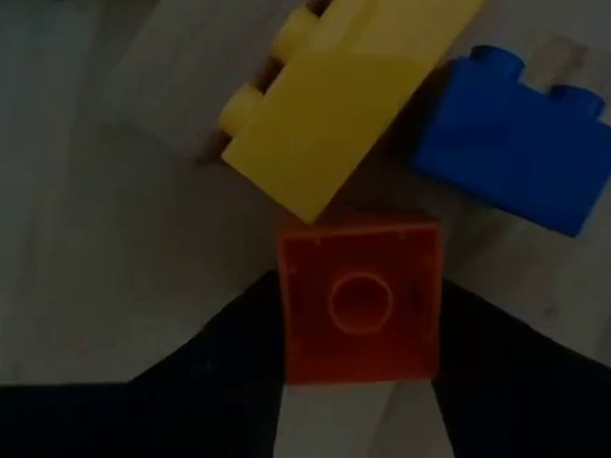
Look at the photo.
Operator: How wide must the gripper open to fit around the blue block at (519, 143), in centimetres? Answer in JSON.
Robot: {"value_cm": 1.8}
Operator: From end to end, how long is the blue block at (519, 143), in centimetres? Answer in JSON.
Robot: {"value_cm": 2.9}
